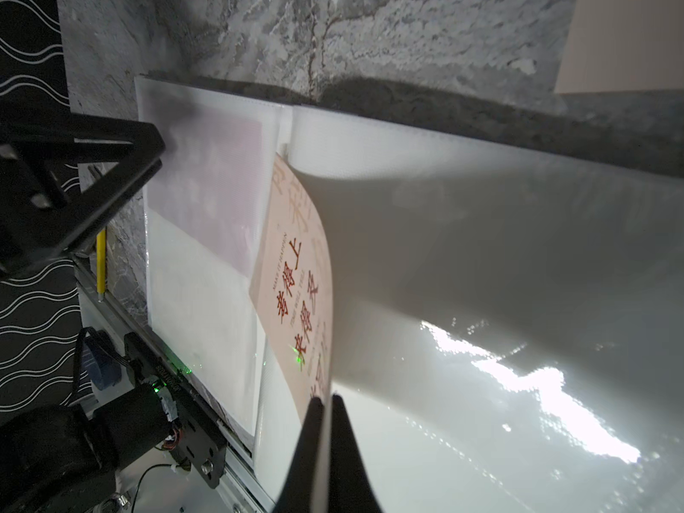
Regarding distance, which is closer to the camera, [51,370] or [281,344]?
[281,344]

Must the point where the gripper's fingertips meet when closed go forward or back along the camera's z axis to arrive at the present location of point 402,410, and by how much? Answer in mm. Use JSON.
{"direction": "forward", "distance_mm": 43}

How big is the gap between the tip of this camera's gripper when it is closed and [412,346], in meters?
0.05

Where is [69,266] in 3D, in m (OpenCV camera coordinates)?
(-0.445, 0.015, 0.447)

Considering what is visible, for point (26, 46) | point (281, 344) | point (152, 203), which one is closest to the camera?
point (281, 344)

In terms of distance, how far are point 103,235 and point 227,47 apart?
304 mm

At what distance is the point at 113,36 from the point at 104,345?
1.189 feet

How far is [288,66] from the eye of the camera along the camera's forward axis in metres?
0.15

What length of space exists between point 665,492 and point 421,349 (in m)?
0.08

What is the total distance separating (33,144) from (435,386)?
217 millimetres

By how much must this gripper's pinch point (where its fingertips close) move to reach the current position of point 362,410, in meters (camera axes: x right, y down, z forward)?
(0.015, 0.025, 0.055)

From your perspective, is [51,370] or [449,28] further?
[51,370]

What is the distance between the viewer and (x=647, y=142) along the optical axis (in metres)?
0.09

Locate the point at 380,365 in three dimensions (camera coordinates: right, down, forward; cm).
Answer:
(1.8, 4.8, 13.8)

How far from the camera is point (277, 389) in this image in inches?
7.06

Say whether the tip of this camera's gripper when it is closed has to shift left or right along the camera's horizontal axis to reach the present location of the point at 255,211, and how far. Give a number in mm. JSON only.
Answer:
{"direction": "left", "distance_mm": 49}

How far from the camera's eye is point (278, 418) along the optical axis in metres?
0.18

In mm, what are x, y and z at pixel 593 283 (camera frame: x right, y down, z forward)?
(77, 8, 92)

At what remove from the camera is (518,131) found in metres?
0.11

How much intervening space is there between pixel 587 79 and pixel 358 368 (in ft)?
0.45

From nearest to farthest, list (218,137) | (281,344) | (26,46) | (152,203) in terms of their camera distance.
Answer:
(281,344) < (218,137) < (152,203) < (26,46)

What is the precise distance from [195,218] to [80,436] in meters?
0.22

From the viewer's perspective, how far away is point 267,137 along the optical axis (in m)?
0.15

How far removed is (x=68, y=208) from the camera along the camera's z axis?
0.12m

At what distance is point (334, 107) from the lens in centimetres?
14.3

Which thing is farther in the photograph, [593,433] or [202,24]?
[202,24]

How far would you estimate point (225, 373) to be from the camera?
236 millimetres
